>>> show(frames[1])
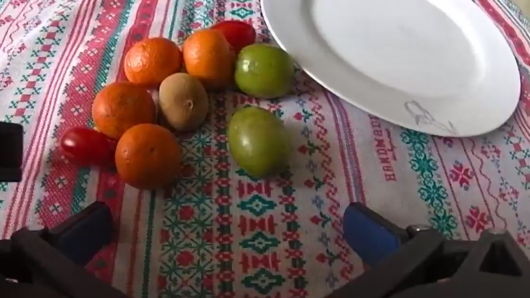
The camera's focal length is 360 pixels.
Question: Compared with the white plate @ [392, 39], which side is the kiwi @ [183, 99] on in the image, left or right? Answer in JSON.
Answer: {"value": "left"}

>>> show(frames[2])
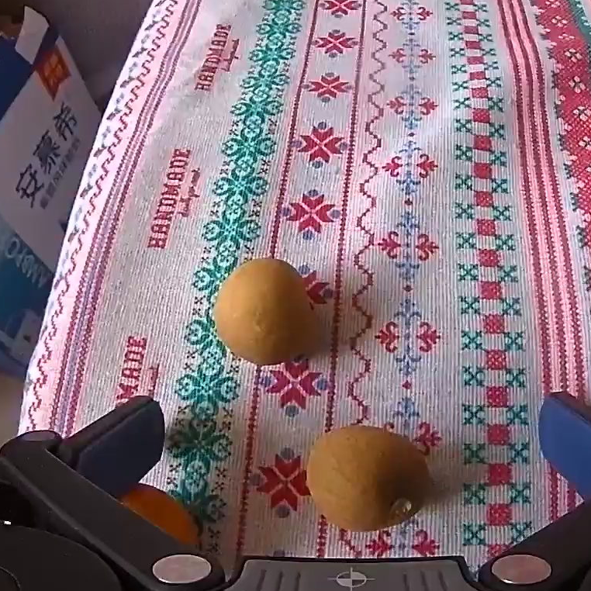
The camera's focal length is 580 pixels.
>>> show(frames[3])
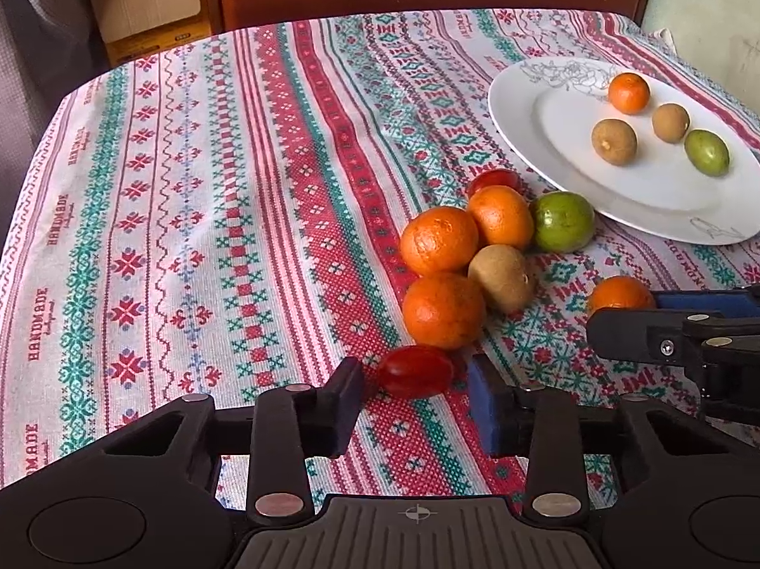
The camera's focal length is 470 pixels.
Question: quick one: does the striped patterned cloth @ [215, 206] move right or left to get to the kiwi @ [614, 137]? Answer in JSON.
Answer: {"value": "right"}

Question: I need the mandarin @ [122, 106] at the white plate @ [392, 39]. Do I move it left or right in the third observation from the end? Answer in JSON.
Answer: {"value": "right"}

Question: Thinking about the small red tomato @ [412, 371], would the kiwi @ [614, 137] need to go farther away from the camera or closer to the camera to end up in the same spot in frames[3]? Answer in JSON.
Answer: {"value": "closer"}

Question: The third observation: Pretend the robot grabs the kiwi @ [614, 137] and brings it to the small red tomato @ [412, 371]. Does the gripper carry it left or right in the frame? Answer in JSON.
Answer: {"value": "left"}

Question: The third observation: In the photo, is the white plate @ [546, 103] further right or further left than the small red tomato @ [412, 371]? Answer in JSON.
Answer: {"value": "right"}

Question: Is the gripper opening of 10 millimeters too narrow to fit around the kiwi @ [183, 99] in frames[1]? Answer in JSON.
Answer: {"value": true}

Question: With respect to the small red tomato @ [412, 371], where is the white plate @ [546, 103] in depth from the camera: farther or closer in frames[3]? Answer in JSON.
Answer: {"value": "farther"}

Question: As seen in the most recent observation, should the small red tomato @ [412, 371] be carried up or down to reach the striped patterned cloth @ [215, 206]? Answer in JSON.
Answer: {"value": "up"}

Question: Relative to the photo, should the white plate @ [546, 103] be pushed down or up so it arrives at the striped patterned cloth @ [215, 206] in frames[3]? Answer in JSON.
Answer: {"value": "down"}

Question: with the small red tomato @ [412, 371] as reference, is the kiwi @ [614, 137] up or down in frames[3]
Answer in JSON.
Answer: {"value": "up"}

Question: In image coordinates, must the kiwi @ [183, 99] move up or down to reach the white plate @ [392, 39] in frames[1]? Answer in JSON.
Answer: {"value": "up"}

